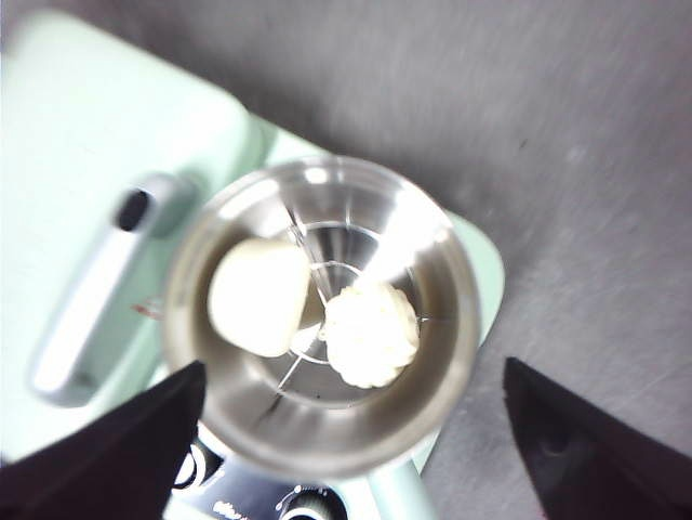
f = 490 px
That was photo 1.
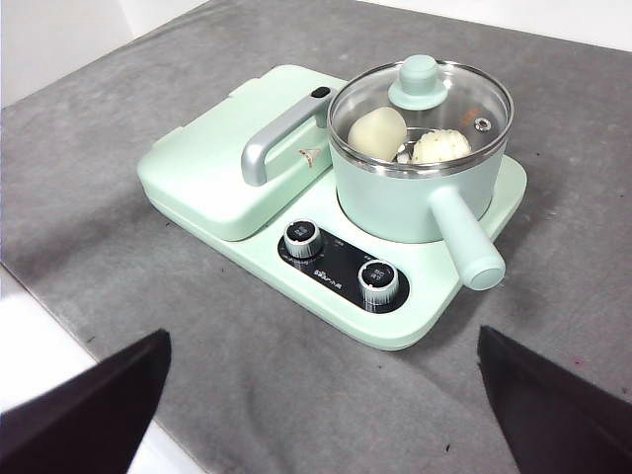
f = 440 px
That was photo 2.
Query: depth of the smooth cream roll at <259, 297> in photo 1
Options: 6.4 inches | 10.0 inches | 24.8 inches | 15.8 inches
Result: 10.0 inches
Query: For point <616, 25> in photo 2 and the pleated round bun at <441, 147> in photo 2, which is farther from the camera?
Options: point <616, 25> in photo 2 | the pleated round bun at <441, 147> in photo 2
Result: point <616, 25> in photo 2
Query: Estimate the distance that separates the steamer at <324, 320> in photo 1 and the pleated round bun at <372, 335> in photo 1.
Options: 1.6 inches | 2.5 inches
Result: 1.6 inches
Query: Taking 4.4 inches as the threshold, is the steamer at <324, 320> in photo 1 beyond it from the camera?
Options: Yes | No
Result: Yes
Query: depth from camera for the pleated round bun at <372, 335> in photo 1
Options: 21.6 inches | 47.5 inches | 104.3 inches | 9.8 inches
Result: 9.8 inches
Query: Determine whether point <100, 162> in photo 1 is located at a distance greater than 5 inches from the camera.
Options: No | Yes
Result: Yes
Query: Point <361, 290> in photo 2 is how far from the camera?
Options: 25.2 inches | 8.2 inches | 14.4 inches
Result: 14.4 inches
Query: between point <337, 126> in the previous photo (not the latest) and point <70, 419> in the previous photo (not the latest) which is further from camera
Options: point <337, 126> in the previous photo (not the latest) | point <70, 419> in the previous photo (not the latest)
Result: point <337, 126> in the previous photo (not the latest)
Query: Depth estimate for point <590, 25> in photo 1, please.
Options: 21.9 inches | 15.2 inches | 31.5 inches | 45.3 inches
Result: 15.2 inches
